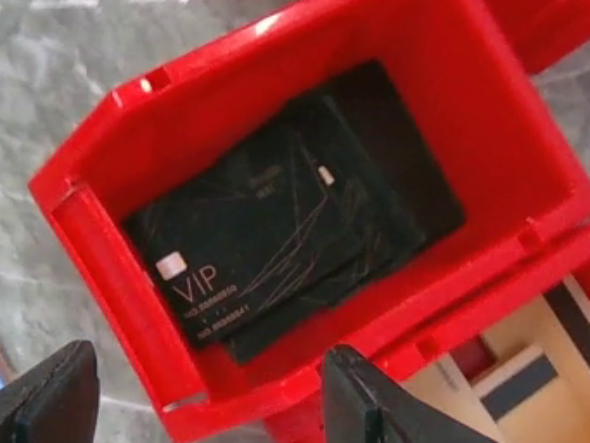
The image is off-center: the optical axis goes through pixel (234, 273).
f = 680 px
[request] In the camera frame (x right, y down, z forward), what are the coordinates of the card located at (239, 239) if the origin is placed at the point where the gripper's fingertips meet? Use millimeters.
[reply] [5, -31, 143]
